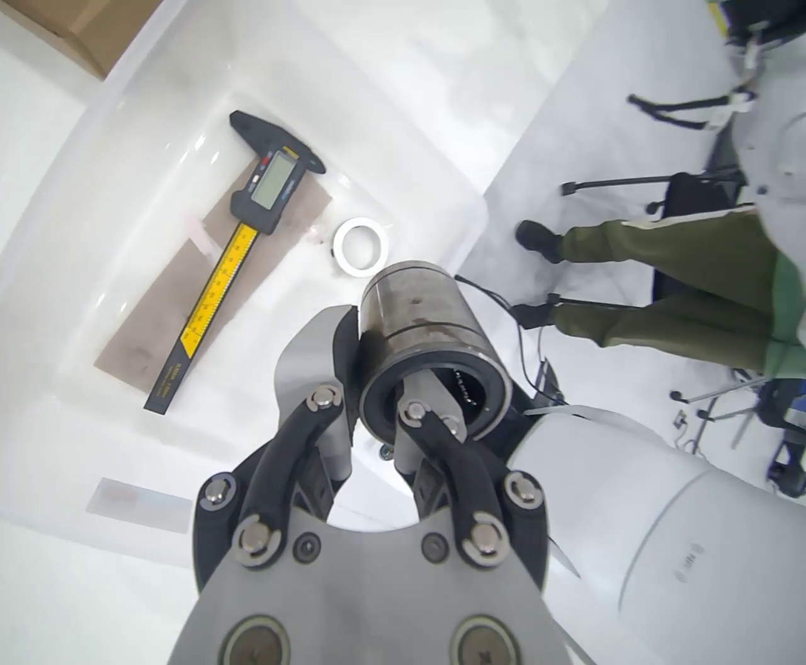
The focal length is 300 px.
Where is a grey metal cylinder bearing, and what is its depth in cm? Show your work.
Position in the image: (428, 322)
Edge pixels: (361, 355), (491, 346)
Apparent span = sqrt((491 - 361)^2 + (355 - 346)^2) = 130 px
Actual span ≈ 4.9 cm
Distance from the camera = focal length * actual span / apparent span = 300 * 4.9 / 130 = 11.3 cm
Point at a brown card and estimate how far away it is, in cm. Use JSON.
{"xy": [132, 352], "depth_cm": 22.0}
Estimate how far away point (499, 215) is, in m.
1.164
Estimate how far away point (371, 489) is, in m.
0.336
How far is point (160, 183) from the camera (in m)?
0.205
